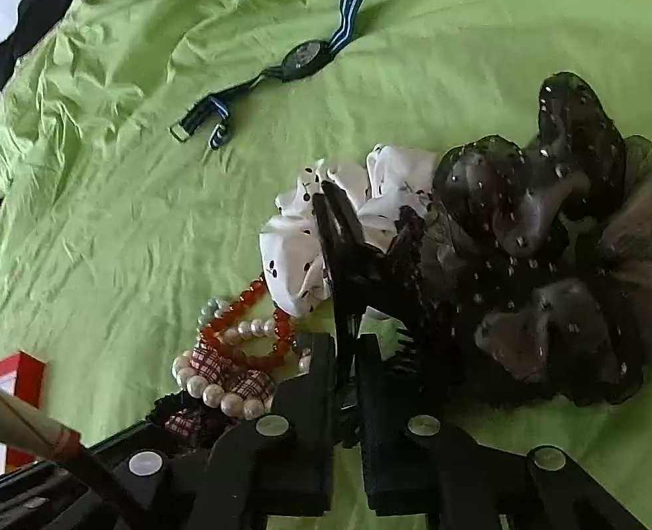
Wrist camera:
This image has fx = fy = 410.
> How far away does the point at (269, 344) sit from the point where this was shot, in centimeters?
19.3 cm
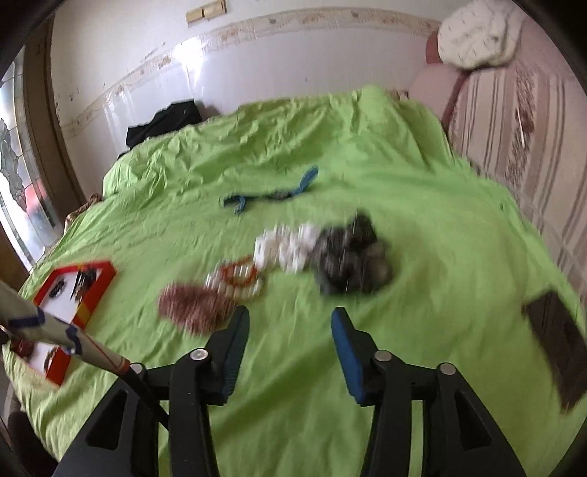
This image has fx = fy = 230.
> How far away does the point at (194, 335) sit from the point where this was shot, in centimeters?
22.2 cm
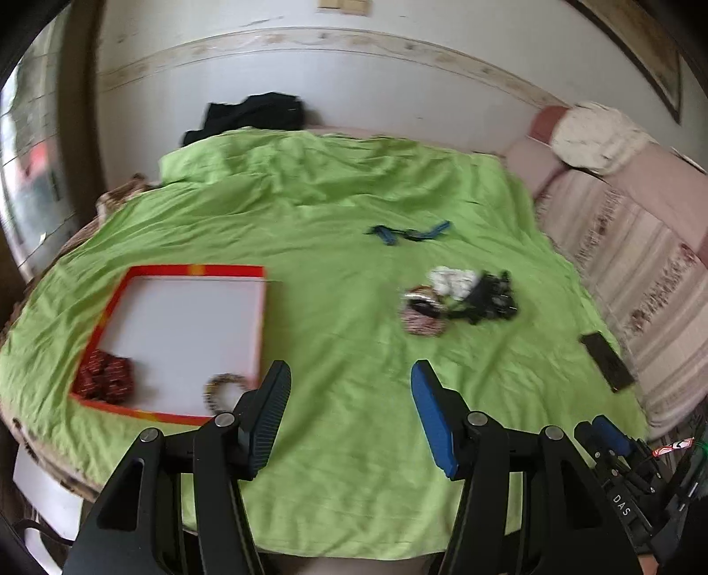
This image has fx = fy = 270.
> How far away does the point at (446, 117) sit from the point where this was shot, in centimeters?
80.9 cm
